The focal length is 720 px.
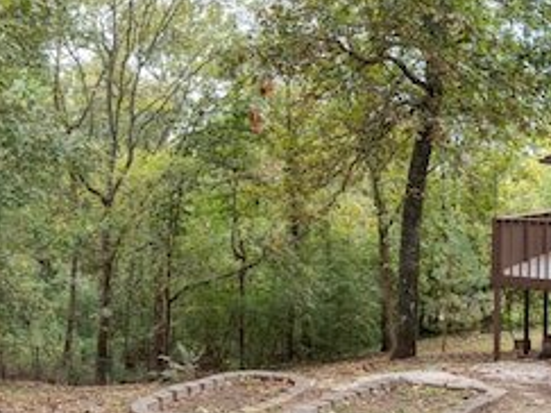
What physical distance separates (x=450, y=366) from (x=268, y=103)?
20.9 ft

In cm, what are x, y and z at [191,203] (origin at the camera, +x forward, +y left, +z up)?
(1505, 181, 9)

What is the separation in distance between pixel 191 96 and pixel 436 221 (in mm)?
6016

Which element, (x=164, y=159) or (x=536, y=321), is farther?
(x=536, y=321)

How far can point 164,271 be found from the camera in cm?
1528

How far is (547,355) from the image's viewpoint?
10744 millimetres

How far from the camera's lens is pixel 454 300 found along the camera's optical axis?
16.6 metres

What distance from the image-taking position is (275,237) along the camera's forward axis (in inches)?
572

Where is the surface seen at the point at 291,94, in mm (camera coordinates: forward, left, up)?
(13889, -265, 2185)

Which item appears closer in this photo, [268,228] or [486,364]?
[486,364]

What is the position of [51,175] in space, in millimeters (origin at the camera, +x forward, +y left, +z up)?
(8761, 2836, 390)

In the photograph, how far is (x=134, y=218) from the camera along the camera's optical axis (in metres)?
14.4

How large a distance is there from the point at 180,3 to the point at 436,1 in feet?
27.5

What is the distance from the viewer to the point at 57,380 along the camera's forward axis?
14.2 m

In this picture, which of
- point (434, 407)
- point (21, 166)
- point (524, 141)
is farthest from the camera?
point (524, 141)

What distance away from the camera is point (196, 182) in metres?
14.5

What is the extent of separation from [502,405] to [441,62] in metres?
4.25

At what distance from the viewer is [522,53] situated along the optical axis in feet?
30.9

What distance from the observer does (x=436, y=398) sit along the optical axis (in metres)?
6.99

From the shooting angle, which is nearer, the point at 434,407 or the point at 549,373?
the point at 434,407

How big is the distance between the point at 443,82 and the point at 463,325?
413 inches

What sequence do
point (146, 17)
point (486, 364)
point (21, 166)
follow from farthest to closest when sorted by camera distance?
point (146, 17)
point (486, 364)
point (21, 166)

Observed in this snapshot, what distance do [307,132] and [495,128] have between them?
3556 mm
